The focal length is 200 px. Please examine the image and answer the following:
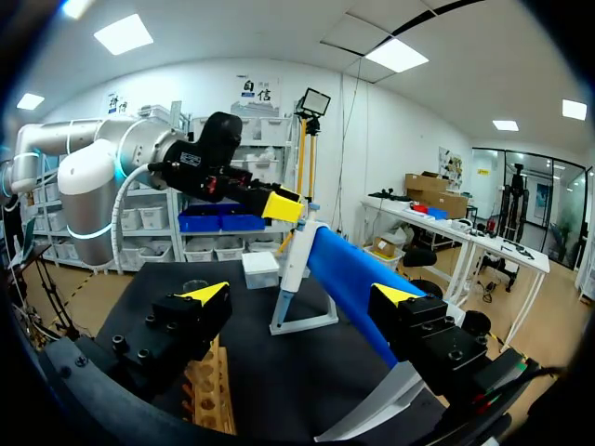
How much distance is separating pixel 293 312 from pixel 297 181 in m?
1.54

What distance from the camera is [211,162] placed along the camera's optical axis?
206 mm

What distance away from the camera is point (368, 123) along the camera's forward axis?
257.7cm

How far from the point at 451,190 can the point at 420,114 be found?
193.5cm

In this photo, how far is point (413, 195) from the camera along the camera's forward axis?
295.7 centimetres

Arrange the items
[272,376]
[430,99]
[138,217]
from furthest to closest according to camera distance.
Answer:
[430,99] → [138,217] → [272,376]

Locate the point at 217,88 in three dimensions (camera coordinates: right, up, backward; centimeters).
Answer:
(-102.7, 156.4, -184.6)

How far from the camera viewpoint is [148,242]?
5.556ft

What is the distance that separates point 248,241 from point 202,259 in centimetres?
59.2

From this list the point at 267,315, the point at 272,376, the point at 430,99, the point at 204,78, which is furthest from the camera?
the point at 430,99

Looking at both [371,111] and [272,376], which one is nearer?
[272,376]

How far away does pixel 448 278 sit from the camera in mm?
1562

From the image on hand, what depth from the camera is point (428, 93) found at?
2.28 meters

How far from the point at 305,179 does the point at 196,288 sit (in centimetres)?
213.0

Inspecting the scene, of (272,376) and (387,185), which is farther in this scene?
(387,185)

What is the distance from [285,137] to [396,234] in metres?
2.05

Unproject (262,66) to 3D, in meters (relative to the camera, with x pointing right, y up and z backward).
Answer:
(-0.500, 1.937, -1.933)

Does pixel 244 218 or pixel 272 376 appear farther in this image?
pixel 244 218

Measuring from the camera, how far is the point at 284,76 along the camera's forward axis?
205.4 cm

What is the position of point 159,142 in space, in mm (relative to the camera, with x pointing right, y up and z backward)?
(-183, 96, -190)

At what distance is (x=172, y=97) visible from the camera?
66.08 inches

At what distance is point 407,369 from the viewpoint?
0.10 metres

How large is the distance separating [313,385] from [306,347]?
0.10m
